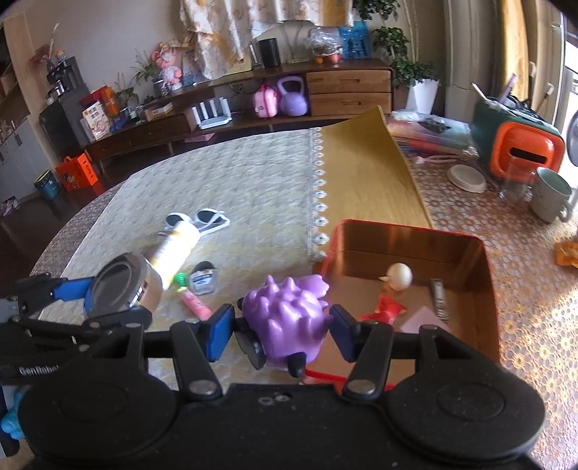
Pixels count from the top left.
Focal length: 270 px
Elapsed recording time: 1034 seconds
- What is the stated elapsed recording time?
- The stated elapsed recording time is 1034 seconds.
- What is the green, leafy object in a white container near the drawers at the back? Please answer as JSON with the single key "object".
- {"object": "potted plant"}
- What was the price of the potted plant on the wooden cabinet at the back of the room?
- The price of the plant cannot be determined from the photo.
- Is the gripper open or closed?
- The gripper is closed around an object.
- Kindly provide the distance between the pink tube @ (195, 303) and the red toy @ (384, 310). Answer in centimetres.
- 22.3 cm
